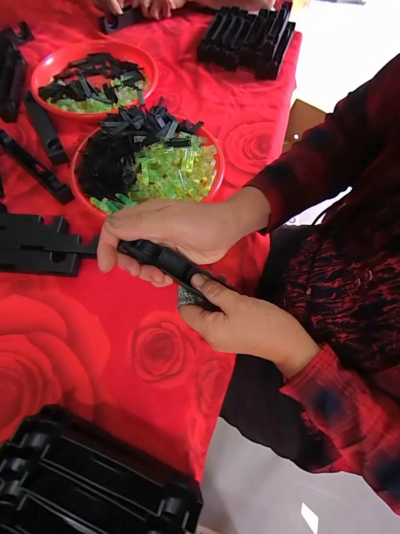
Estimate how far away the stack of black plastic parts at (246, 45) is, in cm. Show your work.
Edges: (198, 42), (290, 42)
Actual span ≈ 22.4 cm
Span in pixels = 290 - 198 = 92 px
Focal length ≈ 250 px
Distance = focal length * actual span / span in pixels = 250 * 22.4 / 92 = 60.9 cm
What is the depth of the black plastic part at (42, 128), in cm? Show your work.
Edges: (26, 92), (62, 164)
Actual span ≈ 15.2 cm
Span in pixels = sqrt((62 - 26)^2 + (164 - 92)^2) = 80 px
Distance = focal length * actual span / span in pixels = 250 * 15.2 / 80 = 47.5 cm
